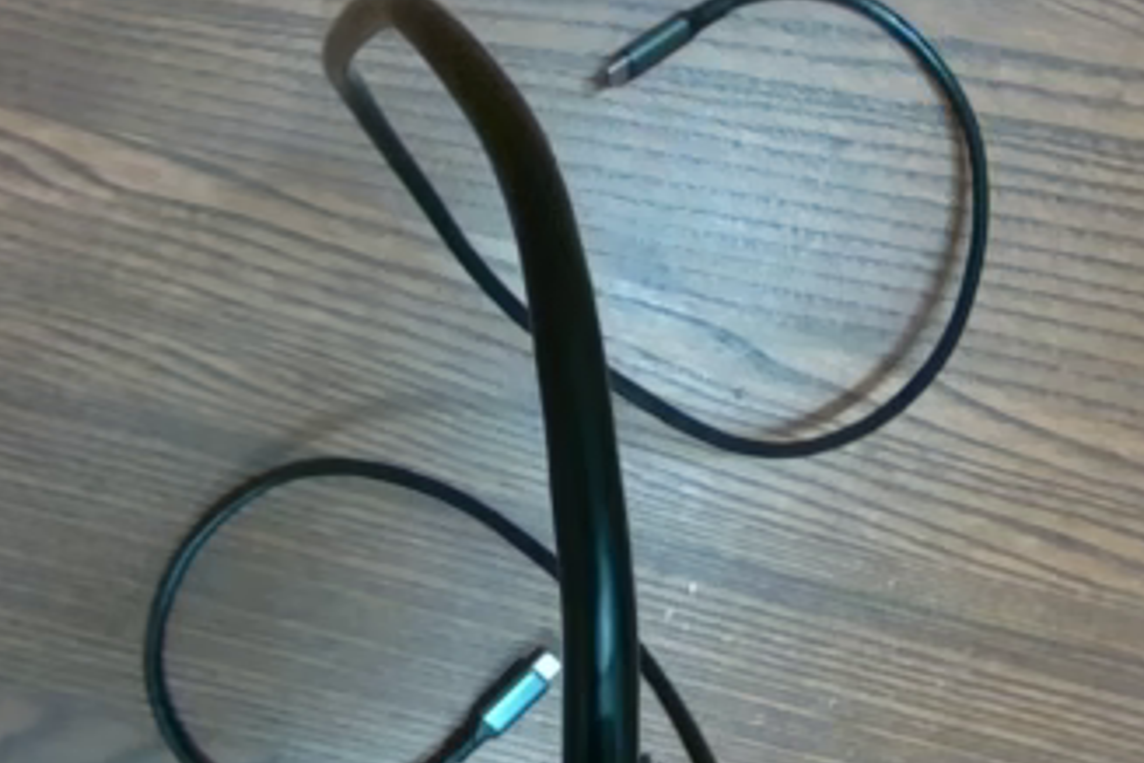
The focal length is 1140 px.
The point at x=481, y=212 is 0.0 cm above the table.
